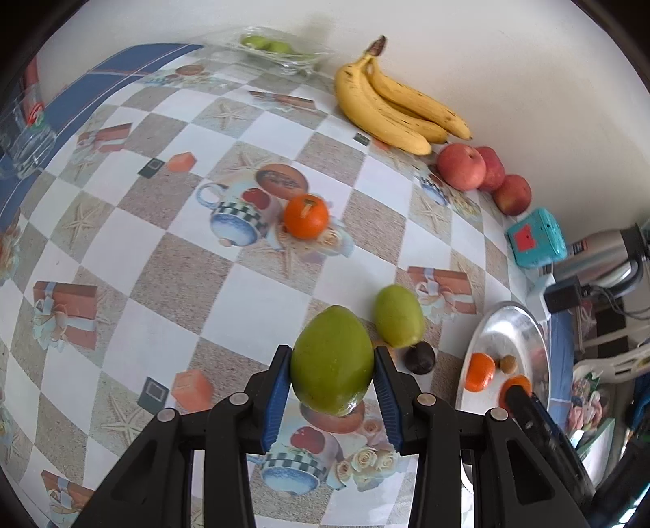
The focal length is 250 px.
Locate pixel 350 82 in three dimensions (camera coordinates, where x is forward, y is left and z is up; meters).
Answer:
(0.245, -0.027, 0.267)

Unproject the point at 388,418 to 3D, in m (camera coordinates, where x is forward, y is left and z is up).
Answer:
(0.079, -0.021, -0.047)

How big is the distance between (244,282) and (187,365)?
7.5 cm

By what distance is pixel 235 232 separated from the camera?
0.189 meters

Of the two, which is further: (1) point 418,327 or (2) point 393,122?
(2) point 393,122

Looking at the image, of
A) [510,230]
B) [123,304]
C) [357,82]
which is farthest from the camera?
[510,230]

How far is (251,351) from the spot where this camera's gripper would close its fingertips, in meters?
0.067

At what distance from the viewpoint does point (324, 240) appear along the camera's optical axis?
0.700 feet

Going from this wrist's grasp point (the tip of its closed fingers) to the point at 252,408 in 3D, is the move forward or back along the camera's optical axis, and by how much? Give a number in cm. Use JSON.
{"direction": "back", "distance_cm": 5.8}

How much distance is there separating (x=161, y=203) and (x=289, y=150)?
13.8cm

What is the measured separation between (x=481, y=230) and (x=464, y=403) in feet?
0.775

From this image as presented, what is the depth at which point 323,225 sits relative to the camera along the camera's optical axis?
193 millimetres

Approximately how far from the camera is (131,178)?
165 mm

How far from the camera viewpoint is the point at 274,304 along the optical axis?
183 mm

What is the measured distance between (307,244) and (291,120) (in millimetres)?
167

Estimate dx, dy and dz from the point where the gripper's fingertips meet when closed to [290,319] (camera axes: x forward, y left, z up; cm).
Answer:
(5.3, 2.9, 1.0)

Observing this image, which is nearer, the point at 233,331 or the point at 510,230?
the point at 233,331

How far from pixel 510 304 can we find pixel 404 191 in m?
0.183

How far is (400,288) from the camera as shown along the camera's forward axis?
186 mm

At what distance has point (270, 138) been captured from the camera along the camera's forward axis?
228 millimetres

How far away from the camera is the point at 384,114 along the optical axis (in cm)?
27.1

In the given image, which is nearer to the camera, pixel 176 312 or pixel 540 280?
pixel 176 312

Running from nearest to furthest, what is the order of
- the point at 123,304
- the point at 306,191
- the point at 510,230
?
the point at 123,304 < the point at 306,191 < the point at 510,230

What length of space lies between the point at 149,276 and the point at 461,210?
0.363 meters

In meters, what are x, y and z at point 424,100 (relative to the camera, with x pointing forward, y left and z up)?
(0.264, -0.136, 0.266)

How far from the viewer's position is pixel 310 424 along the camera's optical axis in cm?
16.3

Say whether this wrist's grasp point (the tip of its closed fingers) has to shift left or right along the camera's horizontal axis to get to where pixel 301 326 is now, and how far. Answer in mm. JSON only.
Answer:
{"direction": "left", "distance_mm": 20}
